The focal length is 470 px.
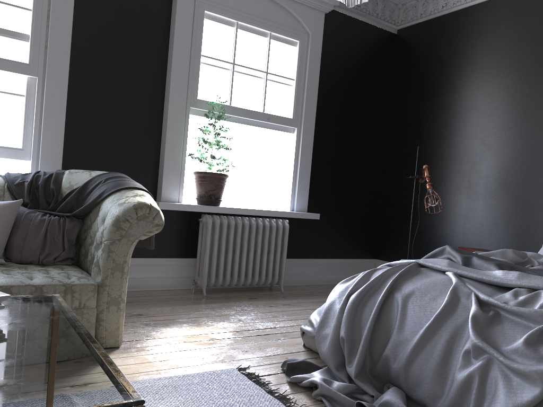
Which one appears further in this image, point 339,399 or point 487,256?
point 487,256

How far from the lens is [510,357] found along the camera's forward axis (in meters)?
2.09

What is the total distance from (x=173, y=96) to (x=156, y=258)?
5.39ft

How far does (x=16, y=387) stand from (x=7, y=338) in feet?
1.20

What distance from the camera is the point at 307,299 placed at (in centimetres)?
505

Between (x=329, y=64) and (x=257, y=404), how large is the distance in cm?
461

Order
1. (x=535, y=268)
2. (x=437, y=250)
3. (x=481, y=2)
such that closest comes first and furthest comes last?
(x=535, y=268) → (x=437, y=250) → (x=481, y=2)

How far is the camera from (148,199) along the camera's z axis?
126 inches

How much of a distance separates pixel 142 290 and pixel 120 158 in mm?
1327

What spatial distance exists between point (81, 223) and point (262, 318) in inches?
65.8

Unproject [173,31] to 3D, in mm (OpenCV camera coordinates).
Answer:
(-969, -1798, 4658)

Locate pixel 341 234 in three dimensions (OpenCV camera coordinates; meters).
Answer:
(0.92, 0.29, 6.21)

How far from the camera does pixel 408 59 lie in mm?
6319

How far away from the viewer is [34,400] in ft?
3.25

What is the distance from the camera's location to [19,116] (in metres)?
4.05

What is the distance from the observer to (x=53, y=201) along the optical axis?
3471 millimetres

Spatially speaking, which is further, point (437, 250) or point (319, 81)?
point (319, 81)

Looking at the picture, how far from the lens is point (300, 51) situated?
18.1 ft

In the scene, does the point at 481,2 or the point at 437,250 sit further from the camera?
the point at 481,2

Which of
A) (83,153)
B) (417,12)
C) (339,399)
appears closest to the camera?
(339,399)

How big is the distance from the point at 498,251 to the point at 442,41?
3468 millimetres

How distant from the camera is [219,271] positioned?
4.84 meters

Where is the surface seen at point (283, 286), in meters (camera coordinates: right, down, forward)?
(0.15, 0.89, 5.67)
